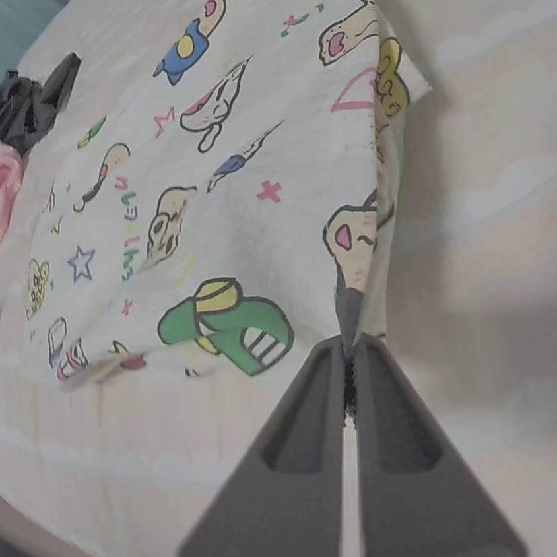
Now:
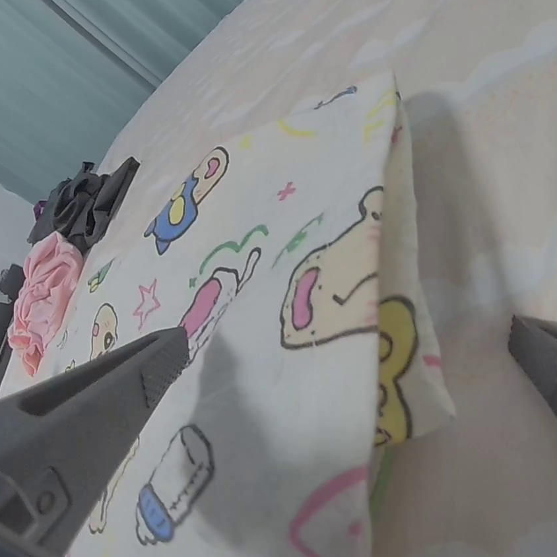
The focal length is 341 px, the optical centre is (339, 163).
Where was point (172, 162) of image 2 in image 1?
[133, 44]
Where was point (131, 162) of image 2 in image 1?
[72, 58]
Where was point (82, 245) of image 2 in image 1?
[22, 146]
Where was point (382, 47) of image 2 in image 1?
out of view
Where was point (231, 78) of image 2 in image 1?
out of view
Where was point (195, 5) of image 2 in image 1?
out of view
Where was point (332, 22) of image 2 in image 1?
out of view
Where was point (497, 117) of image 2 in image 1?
out of view
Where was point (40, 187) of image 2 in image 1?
out of view
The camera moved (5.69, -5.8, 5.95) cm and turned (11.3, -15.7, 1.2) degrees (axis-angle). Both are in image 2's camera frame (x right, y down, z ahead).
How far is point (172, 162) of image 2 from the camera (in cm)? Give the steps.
In image 1: (133, 44)
Lens distortion: too large to triangulate
Depth: about 38.3 cm
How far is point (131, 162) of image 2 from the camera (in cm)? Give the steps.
In image 1: (72, 58)
Lens distortion: too large to triangulate
Depth: about 51.9 cm
